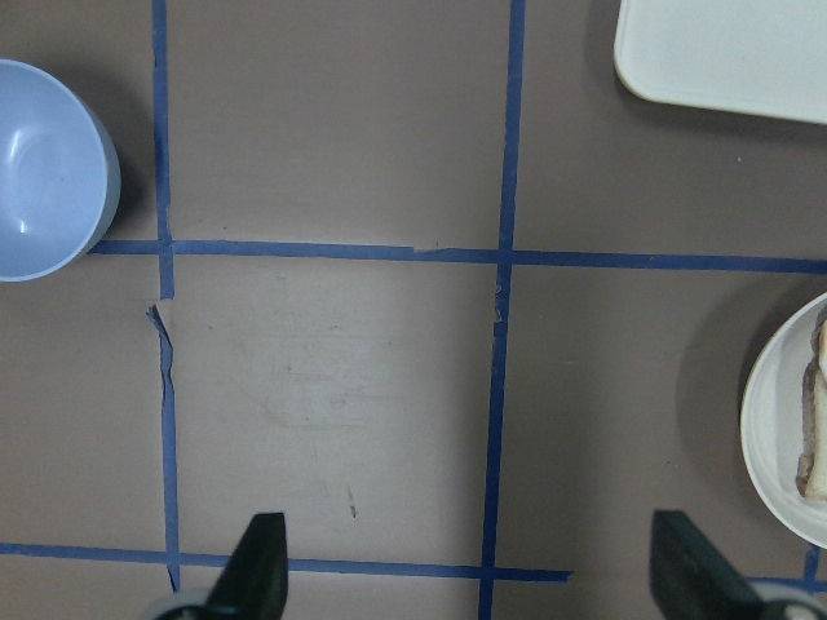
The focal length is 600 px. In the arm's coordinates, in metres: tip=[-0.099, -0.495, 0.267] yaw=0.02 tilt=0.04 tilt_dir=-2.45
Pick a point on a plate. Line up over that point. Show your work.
Plate: at (773, 407)
Where the gripper would land: (446, 341)
Gap right in the picture ≈ 0.232 m
Gap up in the picture ≈ -0.047 m
Picture right, in the arm's axes = (cos(yaw), sin(yaw)) = (cos(0.02), sin(0.02)) = (1.000, 0.020)
Picture up, in the arm's axes = (-sin(yaw), cos(yaw)) = (-0.020, 1.000)
Move = gap right · picture right + gap up · picture up = 0.232 · (1.000, 0.020) + (-0.047) · (-0.020, 1.000) = (0.233, -0.042) m
New position = tip + move = (-0.099, -0.495) + (0.233, -0.042) = (0.134, -0.537) m
Length of the move = √(0.233² + (-0.042)²) = 0.237 m
Lined up before the move (within 0.02 m)? 0.237 ≥ 0.02, so no
